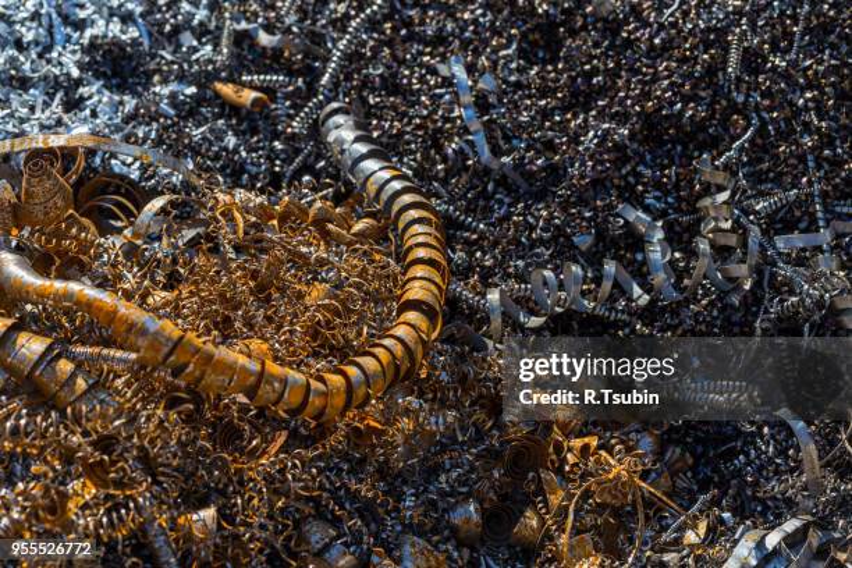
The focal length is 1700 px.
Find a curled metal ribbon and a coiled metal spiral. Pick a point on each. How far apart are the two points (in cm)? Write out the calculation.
Curled metal ribbon: pixel (625, 280), depth: about 90.6 cm
Coiled metal spiral: pixel (735, 53), depth: about 93.1 cm
Difference in the image plane: about 13.9 cm
Depth difference = 93.1 - 90.6 = 2.5 cm
Total distance = sqrt(difference in the image plane^2 + depth difference^2) = sqrt(13.9^2 + 2.5^2) = 14.1 cm
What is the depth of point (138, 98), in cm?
95.2
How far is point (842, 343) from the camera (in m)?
0.89
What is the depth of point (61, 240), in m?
0.86
